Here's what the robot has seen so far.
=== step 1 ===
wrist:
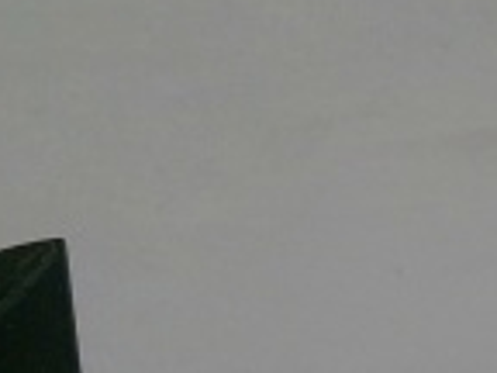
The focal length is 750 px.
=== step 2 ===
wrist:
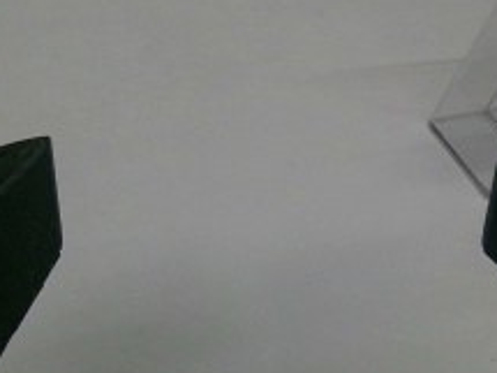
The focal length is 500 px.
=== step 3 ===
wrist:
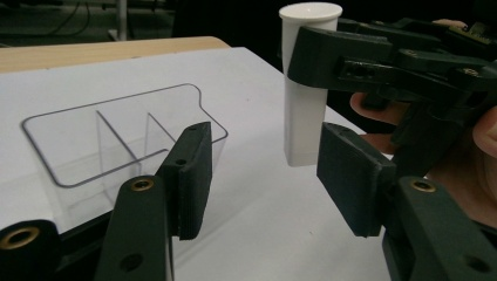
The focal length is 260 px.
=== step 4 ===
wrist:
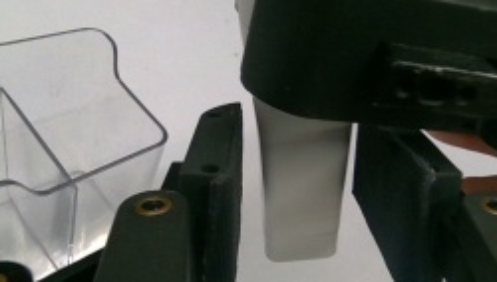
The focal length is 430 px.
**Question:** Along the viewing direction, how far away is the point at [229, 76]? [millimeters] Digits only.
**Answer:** 371

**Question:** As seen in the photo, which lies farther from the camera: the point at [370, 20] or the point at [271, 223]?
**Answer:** point at [271, 223]

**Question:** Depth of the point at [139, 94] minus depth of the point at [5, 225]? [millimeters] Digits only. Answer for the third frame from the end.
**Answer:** 176

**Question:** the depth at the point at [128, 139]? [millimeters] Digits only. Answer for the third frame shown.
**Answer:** 216

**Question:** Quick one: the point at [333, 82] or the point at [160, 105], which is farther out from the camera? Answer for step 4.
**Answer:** point at [160, 105]

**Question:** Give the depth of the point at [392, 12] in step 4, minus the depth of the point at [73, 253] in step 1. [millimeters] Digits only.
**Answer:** -166

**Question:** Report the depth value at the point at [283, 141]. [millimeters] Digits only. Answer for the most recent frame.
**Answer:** 92

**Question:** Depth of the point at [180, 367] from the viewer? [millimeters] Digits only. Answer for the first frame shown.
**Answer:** 199

